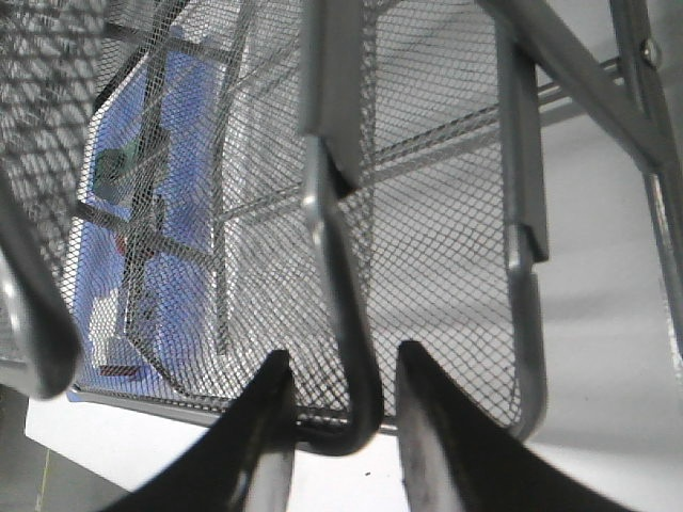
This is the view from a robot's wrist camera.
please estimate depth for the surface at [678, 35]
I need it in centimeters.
Approx. 17.2 centimeters.

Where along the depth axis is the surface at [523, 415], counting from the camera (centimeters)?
Approx. 13.6 centimeters.

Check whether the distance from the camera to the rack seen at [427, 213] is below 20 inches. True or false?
True.

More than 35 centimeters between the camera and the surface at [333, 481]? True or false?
False.

